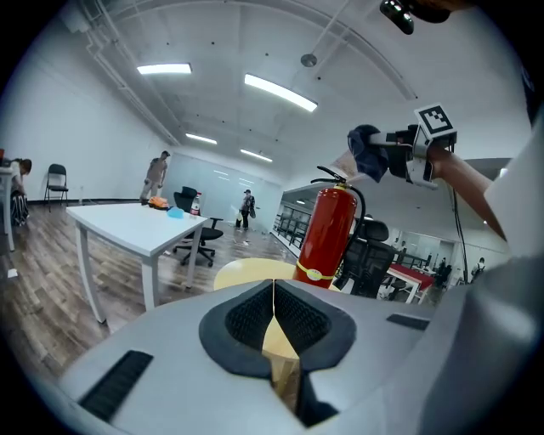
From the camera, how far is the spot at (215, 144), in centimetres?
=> It's about 515.2 centimetres away.
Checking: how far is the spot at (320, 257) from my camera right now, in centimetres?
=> About 35.3 centimetres from the camera.
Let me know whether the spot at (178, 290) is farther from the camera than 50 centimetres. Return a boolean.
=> true
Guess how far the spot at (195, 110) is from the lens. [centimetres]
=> The depth is 343.2 centimetres.
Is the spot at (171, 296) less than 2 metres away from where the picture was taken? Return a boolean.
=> true
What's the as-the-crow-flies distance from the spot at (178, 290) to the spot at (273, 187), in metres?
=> Approximately 5.453 metres.
